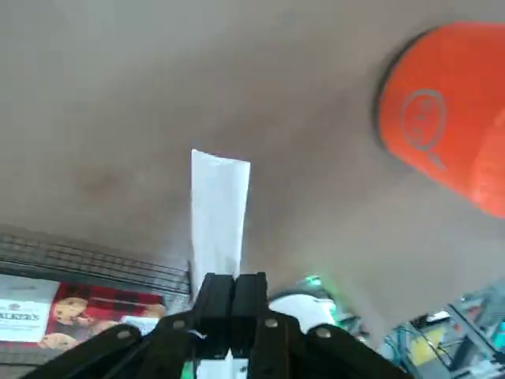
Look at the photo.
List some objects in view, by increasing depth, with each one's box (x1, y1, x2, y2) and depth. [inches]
1. orange cup: [375, 22, 505, 217]; 12.0 in
2. red wipes package: [0, 275, 166, 351]; 15.2 in
3. black wire basket: [0, 232, 191, 378]; 15.5 in

